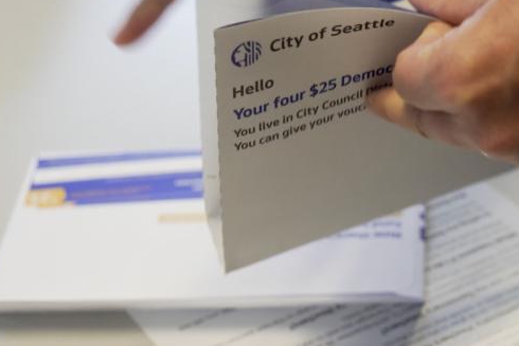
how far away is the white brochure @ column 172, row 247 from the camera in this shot 67.7 cm, roughly.
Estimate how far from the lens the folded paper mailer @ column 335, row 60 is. 58.0 cm, roughly.
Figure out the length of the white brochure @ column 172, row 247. Roughly 19.3 cm.
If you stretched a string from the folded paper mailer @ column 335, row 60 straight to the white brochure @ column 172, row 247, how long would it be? ~15.3 cm
